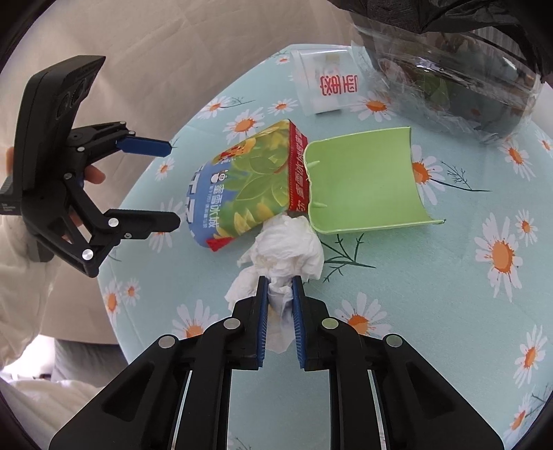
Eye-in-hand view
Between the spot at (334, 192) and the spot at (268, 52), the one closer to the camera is the spot at (334, 192).
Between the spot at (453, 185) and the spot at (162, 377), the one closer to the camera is the spot at (162, 377).
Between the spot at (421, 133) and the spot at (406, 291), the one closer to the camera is the spot at (406, 291).
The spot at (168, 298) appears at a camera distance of 179 millimeters.
